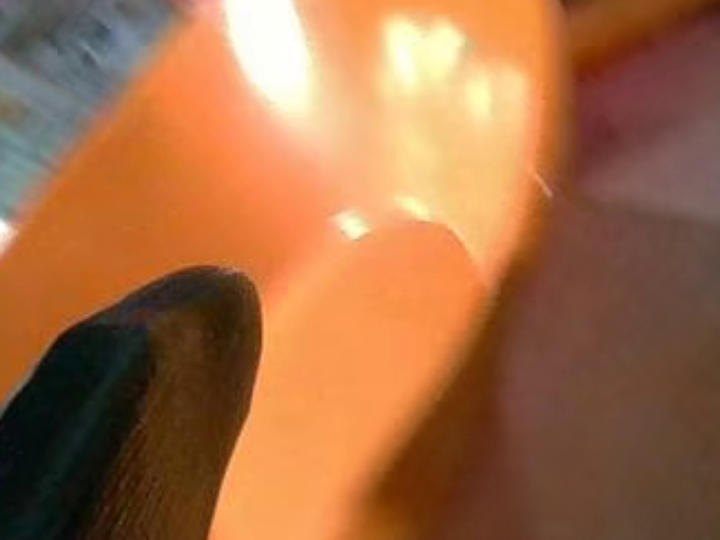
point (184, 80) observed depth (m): 0.24
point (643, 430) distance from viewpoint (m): 0.15
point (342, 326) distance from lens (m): 0.22
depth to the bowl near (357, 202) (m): 0.23
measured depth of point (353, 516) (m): 0.13
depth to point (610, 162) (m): 0.18
